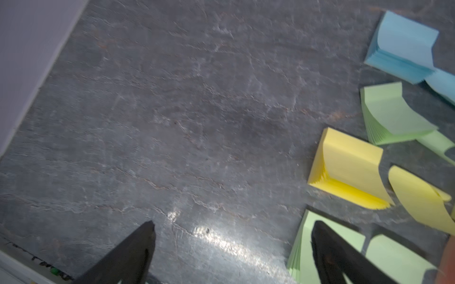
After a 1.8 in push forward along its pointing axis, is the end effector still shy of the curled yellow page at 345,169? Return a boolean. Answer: True
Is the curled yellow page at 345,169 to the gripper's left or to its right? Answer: For alignment with the curled yellow page at 345,169, the direction of travel is right.
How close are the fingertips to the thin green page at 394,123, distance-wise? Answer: The gap between the jaw tips and the thin green page at 394,123 is about 24.2 cm.
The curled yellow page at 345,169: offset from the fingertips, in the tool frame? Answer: Using the gripper's own axes, the move from the fingertips to the curled yellow page at 345,169 is 14.0 cm to the right, 2.9 cm down and 9.6 cm forward.
